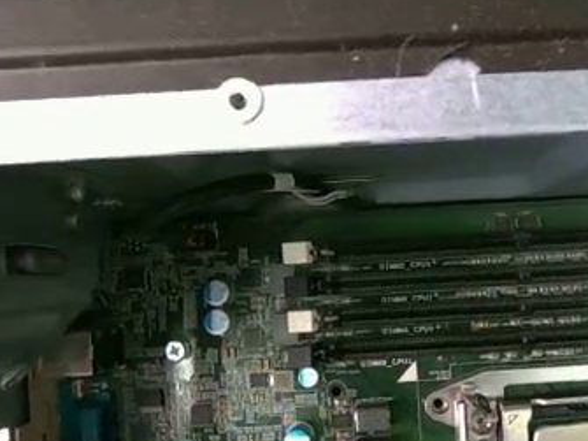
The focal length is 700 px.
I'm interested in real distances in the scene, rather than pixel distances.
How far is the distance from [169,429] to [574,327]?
0.132 m

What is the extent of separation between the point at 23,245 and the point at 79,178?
0.018 m

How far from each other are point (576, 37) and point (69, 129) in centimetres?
5.5

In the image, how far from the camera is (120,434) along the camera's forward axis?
22.3 cm

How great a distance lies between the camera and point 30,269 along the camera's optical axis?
0.478 ft

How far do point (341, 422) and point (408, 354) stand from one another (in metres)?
0.030

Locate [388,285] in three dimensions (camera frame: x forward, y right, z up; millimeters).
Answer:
(217, 30, -21)

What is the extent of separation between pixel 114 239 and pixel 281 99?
165mm

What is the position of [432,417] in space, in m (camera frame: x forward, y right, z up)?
(0.213, 0.044, -0.062)

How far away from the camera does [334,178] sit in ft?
0.615

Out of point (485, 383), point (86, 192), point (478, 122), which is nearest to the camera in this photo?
point (478, 122)

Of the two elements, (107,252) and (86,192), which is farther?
(107,252)

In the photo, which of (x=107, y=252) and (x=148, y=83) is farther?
(x=107, y=252)

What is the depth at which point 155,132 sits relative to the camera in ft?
0.250

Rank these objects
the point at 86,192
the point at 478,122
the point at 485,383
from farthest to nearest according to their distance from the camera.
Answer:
1. the point at 485,383
2. the point at 86,192
3. the point at 478,122

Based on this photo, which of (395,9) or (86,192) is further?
(86,192)

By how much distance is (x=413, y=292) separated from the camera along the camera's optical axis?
0.216 m

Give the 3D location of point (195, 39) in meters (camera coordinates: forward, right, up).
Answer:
(0.075, -0.010, 0.019)

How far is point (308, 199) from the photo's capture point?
202mm

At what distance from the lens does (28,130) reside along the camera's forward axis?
0.078 m

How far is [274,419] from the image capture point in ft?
0.718

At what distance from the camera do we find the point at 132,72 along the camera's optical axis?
0.076 metres

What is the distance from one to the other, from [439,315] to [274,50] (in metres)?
0.156
